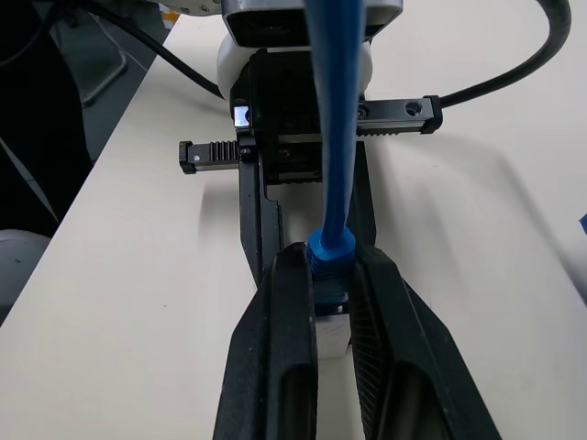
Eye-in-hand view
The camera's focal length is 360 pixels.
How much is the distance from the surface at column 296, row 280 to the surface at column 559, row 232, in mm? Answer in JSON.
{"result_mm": 161}
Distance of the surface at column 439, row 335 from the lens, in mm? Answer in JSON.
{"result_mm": 65}
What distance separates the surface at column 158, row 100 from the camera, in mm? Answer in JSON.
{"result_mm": 232}
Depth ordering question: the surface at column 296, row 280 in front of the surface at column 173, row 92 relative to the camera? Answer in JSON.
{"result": true}
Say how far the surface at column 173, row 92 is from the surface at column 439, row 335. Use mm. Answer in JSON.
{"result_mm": 226}
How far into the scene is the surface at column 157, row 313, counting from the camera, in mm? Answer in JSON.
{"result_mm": 154}
